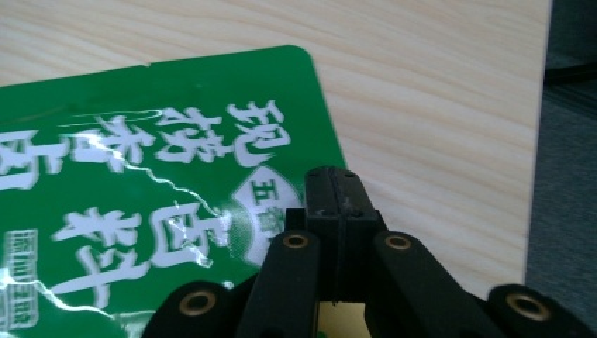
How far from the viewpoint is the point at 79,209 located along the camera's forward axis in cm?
11.1

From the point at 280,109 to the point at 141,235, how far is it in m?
0.074

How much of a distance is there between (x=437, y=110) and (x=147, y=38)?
0.138 metres

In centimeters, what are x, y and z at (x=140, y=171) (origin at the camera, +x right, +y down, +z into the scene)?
(-6.1, 0.1, 11.7)

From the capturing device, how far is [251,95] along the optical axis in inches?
5.30

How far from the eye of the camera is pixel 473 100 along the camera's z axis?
146 millimetres

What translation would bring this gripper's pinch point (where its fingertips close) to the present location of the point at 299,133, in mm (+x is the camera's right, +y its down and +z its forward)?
(-8, -22, 19)

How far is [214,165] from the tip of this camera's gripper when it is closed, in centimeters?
4.4

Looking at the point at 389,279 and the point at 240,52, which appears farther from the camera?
the point at 240,52

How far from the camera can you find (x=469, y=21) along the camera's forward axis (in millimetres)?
161

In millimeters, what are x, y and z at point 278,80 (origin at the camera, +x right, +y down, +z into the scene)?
(-9, -40, 138)

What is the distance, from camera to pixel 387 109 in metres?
0.140

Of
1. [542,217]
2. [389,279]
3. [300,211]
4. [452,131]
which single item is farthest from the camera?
[542,217]

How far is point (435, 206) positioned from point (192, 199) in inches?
3.89

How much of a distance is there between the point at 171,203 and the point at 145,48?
74 mm

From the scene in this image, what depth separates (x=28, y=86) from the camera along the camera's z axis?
0.409 feet

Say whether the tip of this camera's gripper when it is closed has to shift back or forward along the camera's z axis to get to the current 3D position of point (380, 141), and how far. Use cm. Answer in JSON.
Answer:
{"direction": "forward", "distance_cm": 2.2}

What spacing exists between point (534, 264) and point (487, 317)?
994 millimetres

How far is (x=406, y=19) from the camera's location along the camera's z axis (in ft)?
0.517

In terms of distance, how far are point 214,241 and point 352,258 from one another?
57 mm

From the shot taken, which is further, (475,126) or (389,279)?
(475,126)

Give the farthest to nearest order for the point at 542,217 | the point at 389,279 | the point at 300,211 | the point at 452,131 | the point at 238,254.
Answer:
1. the point at 542,217
2. the point at 452,131
3. the point at 238,254
4. the point at 300,211
5. the point at 389,279

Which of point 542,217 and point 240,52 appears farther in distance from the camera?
point 542,217

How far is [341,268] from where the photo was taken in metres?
0.077

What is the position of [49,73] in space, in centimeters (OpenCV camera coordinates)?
(-10.6, -4.0, 12.9)

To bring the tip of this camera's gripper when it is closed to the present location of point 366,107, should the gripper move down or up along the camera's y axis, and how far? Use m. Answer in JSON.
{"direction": "up", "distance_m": 0.034}

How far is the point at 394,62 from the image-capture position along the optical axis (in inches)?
5.87
